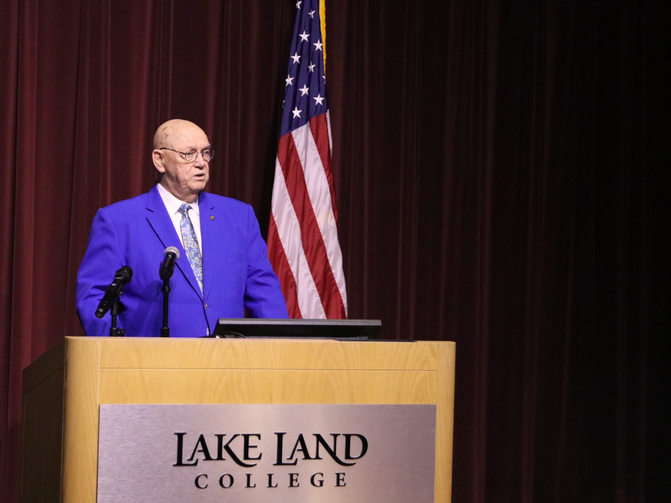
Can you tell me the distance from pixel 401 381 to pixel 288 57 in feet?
18.8

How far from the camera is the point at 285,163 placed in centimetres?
854

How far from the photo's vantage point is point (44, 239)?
809 centimetres

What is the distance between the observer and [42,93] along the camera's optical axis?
815cm

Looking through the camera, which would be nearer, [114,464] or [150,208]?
[114,464]

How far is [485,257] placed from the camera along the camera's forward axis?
32.5ft

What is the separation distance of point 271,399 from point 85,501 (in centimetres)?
44

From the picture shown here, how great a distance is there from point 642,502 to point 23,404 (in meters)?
6.45

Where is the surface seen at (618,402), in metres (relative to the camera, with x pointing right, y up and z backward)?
(1.74, -0.93, -10.27)

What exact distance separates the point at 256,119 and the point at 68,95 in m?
1.16

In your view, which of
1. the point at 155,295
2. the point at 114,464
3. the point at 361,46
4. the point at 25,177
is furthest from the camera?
the point at 361,46

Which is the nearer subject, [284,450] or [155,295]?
[284,450]

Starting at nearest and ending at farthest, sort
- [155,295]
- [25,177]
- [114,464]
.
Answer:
[114,464] < [155,295] < [25,177]

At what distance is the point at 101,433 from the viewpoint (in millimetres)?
3207

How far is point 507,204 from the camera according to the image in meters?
10.0

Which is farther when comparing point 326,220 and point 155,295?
point 326,220

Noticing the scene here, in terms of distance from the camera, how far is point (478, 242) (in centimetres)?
987

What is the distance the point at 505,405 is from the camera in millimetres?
9900

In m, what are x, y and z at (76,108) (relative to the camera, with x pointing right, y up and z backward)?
(-1.29, 0.71, -8.28)

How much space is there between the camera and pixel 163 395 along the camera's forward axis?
3.30m

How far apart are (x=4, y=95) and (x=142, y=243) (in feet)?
7.21

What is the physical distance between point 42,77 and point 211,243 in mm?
2255

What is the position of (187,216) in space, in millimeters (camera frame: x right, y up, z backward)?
(-575, 136, -6468)
